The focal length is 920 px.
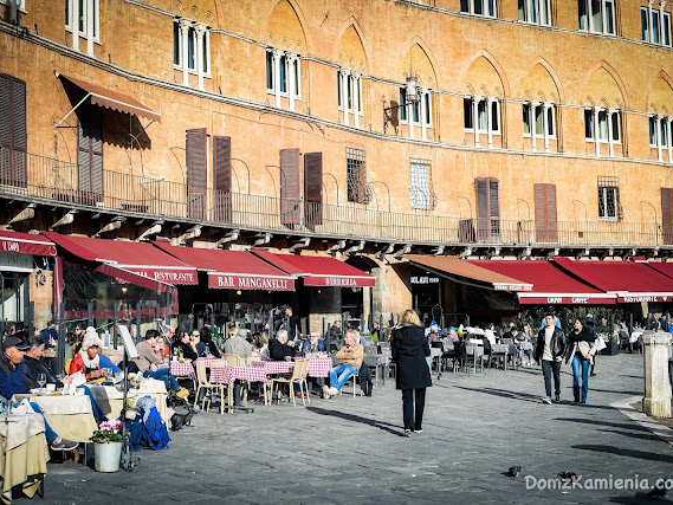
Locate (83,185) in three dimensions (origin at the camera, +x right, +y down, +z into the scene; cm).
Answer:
(-611, -163, 2230)

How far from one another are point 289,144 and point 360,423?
17.0 meters

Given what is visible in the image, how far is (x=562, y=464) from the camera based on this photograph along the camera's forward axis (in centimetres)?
991

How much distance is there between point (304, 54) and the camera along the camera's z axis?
3020 cm

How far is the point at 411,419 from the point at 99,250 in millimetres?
11341

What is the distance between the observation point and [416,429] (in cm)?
1246

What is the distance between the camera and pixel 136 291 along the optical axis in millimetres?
22534

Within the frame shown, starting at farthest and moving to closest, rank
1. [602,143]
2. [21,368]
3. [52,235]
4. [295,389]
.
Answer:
[602,143] > [52,235] > [295,389] > [21,368]

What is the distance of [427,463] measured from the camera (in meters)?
10.1

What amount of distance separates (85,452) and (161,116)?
16052 mm

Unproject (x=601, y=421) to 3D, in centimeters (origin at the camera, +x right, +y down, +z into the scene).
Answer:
(389, 248, 1356)

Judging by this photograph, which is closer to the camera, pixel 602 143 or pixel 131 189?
pixel 131 189

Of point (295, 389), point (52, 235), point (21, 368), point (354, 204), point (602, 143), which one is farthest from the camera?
point (602, 143)

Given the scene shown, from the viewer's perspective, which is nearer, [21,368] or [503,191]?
[21,368]

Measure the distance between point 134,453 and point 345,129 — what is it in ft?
71.3

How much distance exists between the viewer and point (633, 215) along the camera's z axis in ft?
127

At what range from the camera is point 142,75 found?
80.8 ft

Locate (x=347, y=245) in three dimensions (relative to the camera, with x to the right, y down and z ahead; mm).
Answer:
(359, -239, 31172)

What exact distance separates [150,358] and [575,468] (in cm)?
760

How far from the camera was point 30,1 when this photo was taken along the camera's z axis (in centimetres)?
2093

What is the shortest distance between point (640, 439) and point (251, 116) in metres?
18.8

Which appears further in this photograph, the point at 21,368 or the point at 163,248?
the point at 163,248

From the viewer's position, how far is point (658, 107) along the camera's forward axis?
40085 millimetres
